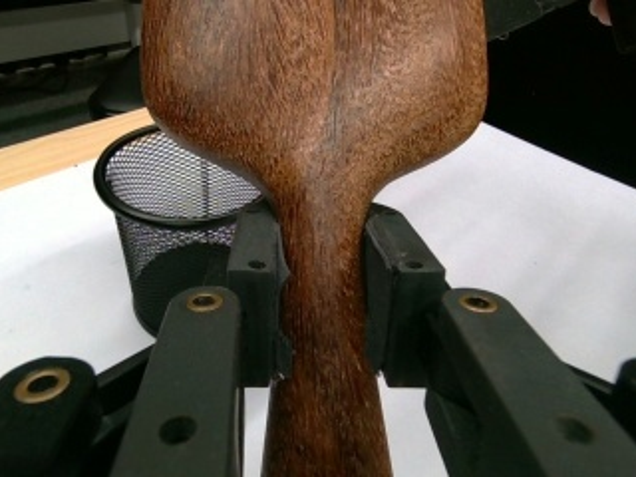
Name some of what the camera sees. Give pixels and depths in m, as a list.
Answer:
- handle (324, 328): 0.087 m

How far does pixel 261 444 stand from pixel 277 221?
16.0 centimetres

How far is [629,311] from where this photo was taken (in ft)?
1.04

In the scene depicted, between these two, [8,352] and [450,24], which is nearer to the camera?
[450,24]

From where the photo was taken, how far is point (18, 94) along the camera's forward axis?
5.415ft

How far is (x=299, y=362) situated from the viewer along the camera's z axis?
0.09 m

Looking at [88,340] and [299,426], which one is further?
[88,340]

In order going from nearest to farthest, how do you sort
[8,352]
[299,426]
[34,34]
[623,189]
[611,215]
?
[299,426]
[8,352]
[611,215]
[623,189]
[34,34]

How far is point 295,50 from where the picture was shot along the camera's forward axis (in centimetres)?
8.5

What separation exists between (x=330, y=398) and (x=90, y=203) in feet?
0.99

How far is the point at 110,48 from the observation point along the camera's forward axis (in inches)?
76.74

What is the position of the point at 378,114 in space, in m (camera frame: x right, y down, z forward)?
(0.012, -0.025, 0.088)

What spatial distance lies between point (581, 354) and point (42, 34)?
67.06 inches

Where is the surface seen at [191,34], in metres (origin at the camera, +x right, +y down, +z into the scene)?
(-0.025, -0.040, 0.083)

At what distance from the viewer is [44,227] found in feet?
0.98

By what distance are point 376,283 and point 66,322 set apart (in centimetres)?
23.0

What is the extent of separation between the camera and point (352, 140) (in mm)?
88

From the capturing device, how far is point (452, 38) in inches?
3.69
